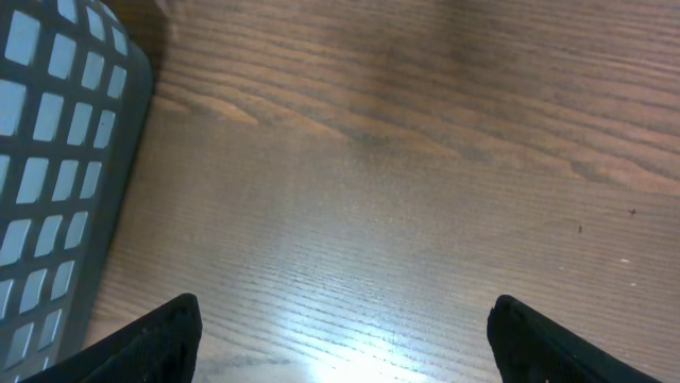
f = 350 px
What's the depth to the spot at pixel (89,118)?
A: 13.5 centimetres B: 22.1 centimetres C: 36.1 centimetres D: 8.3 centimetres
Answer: B
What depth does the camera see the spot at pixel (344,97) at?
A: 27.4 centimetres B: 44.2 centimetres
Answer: A
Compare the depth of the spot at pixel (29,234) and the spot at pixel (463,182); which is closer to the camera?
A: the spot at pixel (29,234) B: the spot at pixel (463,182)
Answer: A
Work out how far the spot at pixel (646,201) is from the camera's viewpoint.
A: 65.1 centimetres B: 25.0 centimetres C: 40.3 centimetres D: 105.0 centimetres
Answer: B
